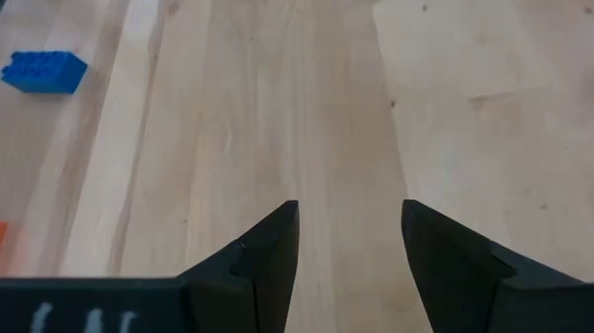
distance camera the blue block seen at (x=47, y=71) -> 10.7 inches
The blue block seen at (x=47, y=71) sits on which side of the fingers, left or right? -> left
